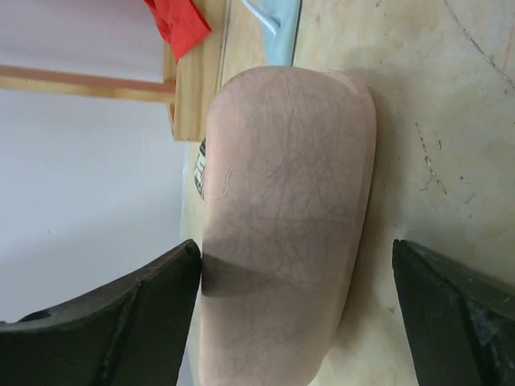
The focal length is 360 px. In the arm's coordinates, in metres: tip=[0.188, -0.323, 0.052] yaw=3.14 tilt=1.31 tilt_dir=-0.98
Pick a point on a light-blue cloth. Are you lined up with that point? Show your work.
Light-blue cloth: at (278, 0)
Going straight down, the gripper lands at: (298, 249)
Error right in the image ≈ -0.095 m
Error up in the image ≈ 0.174 m
Image right, in the arm's axes = (cos(yaw), sin(yaw)) = (cos(3.14), sin(3.14)) = (-1.000, 0.002)
Image up, in the arm's axes = (-sin(yaw), cos(yaw)) = (-0.002, -1.000)
Move = error right * image right + error up * image up = -0.095 * (-1.000, 0.002) + 0.174 * (-0.002, -1.000) = (0.095, -0.174) m
New position = tip + move = (0.188, -0.323) + (0.095, -0.174) = (0.283, -0.497) m
Distance to move = sqrt(0.095^2 + (-0.174)^2) = 0.198 m
Lined up (within 0.02 m)? 0.198 >= 0.02, so no
